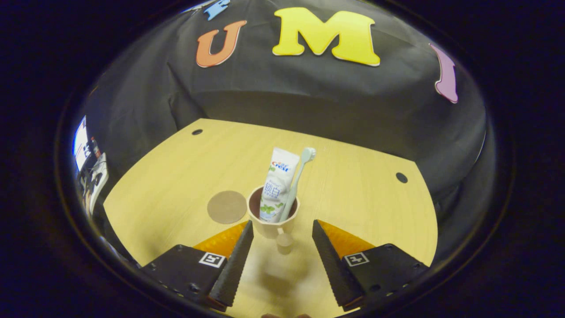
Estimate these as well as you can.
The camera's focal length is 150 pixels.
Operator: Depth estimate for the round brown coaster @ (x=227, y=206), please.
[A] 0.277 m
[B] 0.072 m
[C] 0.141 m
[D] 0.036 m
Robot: A
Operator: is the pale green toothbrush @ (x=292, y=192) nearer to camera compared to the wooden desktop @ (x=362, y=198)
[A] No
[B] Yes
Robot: B
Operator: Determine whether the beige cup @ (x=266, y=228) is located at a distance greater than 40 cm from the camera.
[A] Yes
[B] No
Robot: B
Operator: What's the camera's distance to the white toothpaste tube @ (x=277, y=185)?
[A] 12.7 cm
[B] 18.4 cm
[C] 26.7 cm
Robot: B
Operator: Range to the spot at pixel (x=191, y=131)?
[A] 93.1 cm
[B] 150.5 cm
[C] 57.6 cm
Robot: C
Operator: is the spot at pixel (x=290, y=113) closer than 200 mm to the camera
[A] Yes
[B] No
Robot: B
